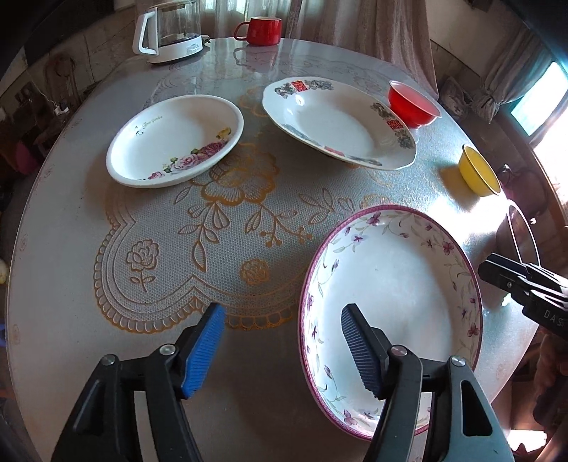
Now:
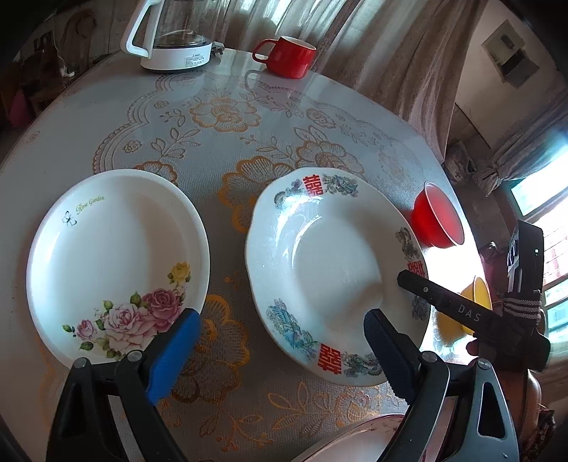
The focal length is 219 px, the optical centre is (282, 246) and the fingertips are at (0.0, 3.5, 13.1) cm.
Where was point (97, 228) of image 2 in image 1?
[161, 132]
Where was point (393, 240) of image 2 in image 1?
[370, 111]
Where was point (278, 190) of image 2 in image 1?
[275, 87]
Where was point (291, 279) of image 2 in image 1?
[299, 128]
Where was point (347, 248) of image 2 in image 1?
[336, 117]
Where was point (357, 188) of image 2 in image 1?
[331, 85]
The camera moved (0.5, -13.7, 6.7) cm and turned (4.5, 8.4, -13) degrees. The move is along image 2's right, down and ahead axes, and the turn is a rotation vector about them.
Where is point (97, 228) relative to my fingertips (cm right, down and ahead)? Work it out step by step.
In image 1: (161, 132)
Lens distortion: too large to triangulate
Estimated depth ≈ 12.2 cm
Right of the camera ≈ -14.2 cm
Down from the camera ≈ -1.4 cm
Offset = (right, down, depth) - fingertips = (-14.2, -1.4, 12.2) - (0.0, 3.5, 13.1) = (-14.2, -4.9, -0.9) cm
If I closed now, would that point be between the fingertips? no
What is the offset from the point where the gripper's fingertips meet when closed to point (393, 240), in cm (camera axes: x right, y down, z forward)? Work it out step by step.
In image 1: (370, 111)
Lens distortion: too large to triangulate
Estimated depth ≈ 21.6 cm
Right of the camera ≈ 12.1 cm
Down from the camera ≈ -0.6 cm
Offset = (right, down, depth) - fingertips = (12.1, -0.6, 21.6) - (0.0, 3.5, 13.1) = (12.1, -4.1, 8.5) cm
If I closed now, would that point be between the fingertips? no
